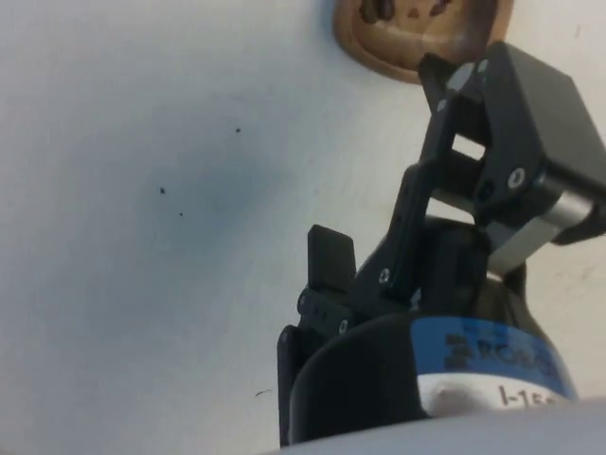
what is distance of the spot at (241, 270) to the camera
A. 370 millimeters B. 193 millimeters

A

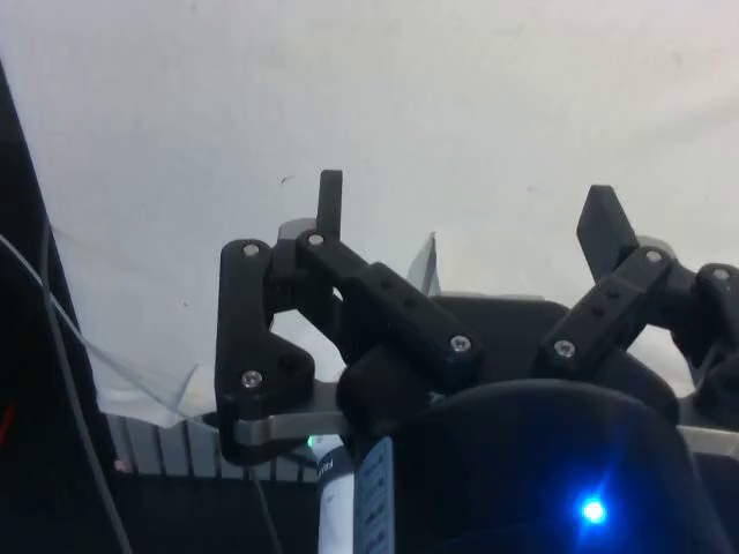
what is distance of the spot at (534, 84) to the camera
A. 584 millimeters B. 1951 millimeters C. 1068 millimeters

A

